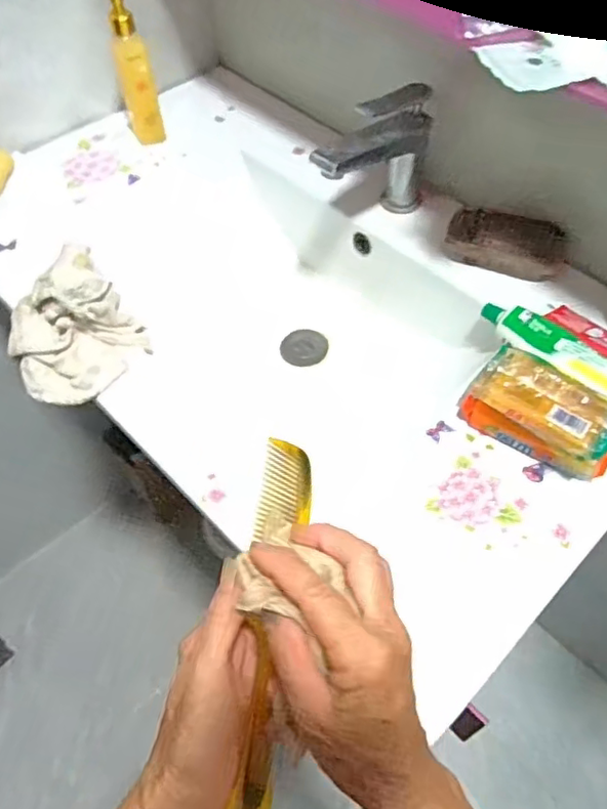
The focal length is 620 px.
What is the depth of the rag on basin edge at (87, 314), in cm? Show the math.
Edges: (34, 282), (109, 387)
True span ≈ 12.3 cm
Span in the image = √((109 - 34)² + (387 - 282)²) = 129 px
Depth = focal length · true span / span in the image = 620 · 12.3 / 129 = 59.1 cm
